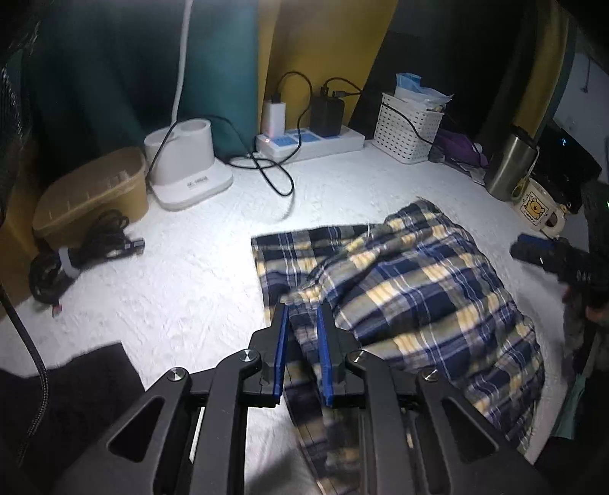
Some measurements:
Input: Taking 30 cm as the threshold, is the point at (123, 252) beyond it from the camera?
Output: no
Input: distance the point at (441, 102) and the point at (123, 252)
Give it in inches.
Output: 20.3 in
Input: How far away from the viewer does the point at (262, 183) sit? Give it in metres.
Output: 0.294 m
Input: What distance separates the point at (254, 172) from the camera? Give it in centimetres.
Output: 30.7 cm
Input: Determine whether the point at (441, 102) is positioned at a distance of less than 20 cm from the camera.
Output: no
